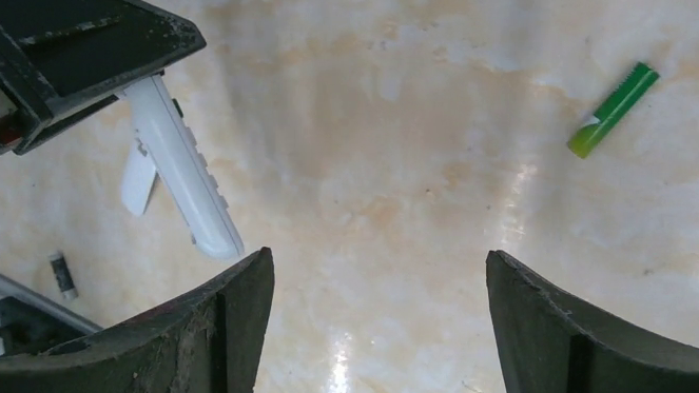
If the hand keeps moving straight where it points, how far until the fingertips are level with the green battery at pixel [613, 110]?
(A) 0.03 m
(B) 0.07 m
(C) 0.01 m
(B)
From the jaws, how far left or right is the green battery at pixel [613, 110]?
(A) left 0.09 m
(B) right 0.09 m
(B)
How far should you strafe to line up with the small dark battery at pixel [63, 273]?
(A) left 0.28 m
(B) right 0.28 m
(A)
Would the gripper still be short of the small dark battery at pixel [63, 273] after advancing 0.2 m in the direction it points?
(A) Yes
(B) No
(B)
